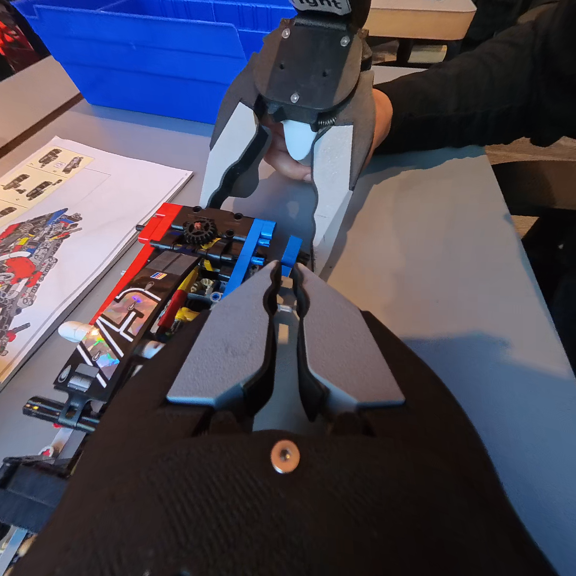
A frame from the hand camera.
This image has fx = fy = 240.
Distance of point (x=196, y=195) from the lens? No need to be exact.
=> about 258 millimeters
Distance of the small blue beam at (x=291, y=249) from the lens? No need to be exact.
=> about 146 millimeters
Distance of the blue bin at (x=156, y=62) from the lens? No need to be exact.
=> about 282 millimeters
